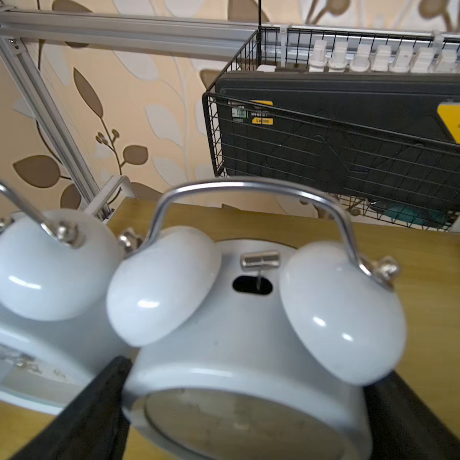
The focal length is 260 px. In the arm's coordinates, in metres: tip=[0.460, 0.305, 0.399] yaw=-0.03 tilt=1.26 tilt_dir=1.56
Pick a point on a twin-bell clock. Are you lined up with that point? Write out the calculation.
Twin-bell clock: at (243, 318)
Spot straight below the gripper: (241, 372)
Error right in the image ≈ 0.003 m
Error up in the image ≈ 0.000 m
Image right, in the arm's axes = (cos(yaw), sin(yaw)) = (cos(-0.03), sin(-0.03)) = (1.000, -0.030)
Image up, in the arm's axes = (-sin(yaw), cos(yaw)) = (0.030, 1.000)
Move = error right × image right + error up × image up = 0.003 × (1.000, -0.030) + 0.000 × (0.030, 1.000) = (0.003, 0.000) m
Target = tip + move = (0.460, 0.305) + (0.003, 0.000) = (0.463, 0.305) m
Length of the move = √(0.003² + 0.000²) = 0.003 m
Lined up (within 0.02 m)? 0.003 < 0.02, so yes
